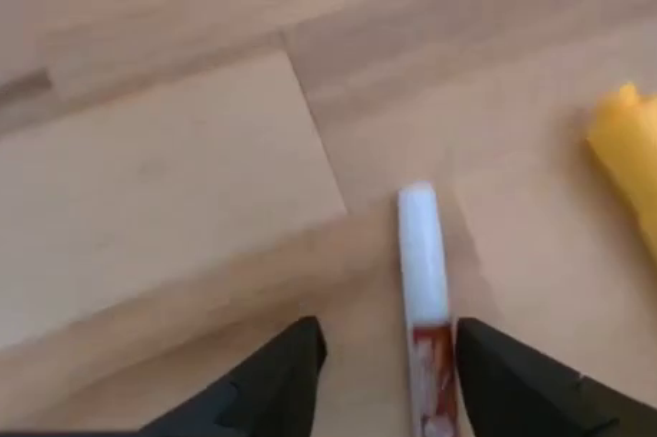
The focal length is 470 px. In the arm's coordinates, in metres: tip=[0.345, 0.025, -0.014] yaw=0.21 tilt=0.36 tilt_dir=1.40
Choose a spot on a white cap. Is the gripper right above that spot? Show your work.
White cap: pixel (425, 288)
Spot straight below the gripper: (390, 343)
Error right in the image: about 0.005 m
Error up in the image: about 0.014 m
Image right, in the arm's axes = (cos(yaw), sin(yaw)) = (cos(0.21), sin(0.21)) = (0.978, 0.208)
Image up, in the arm's axes = (-sin(yaw), cos(yaw)) = (-0.208, 0.978)
Move = error right * image right + error up * image up = 0.005 * (0.978, 0.208) + 0.014 * (-0.208, 0.978) = (0.002, 0.015) m
New position = tip + move = (0.345, 0.025) + (0.002, 0.015) = (0.347, 0.040) m
Distance to move = sqrt(0.002^2 + 0.015^2) = 0.015 m
Lined up (within 0.02 m)? 0.015 < 0.02, so yes
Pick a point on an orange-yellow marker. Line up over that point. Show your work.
Orange-yellow marker: pixel (639, 141)
Spot straight below the gripper: (390, 343)
Error right in the image: about 0.054 m
Error up in the image: about 0.046 m
Image right, in the arm's axes = (cos(yaw), sin(yaw)) = (cos(0.21), sin(0.21)) = (0.978, 0.208)
Image up, in the arm's axes = (-sin(yaw), cos(yaw)) = (-0.208, 0.978)
Move = error right * image right + error up * image up = 0.054 * (0.978, 0.208) + 0.046 * (-0.208, 0.978) = (0.043, 0.056) m
New position = tip + move = (0.345, 0.025) + (0.043, 0.056) = (0.388, 0.081) m
Distance to move = sqrt(0.043^2 + 0.056^2) = 0.071 m
Lined up before the move (within 0.02 m)? 0.071 >= 0.02, so no
